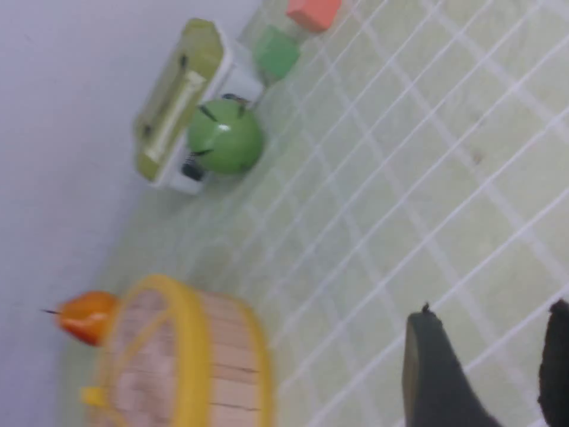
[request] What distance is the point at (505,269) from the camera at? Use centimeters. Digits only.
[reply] 27.1
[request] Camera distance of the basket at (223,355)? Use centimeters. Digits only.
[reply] 41.2
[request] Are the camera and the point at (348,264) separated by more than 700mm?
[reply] No.
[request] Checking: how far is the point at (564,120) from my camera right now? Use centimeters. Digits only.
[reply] 27.4
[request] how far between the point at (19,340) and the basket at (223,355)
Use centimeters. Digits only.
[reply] 73.1
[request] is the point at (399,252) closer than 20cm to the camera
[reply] No.
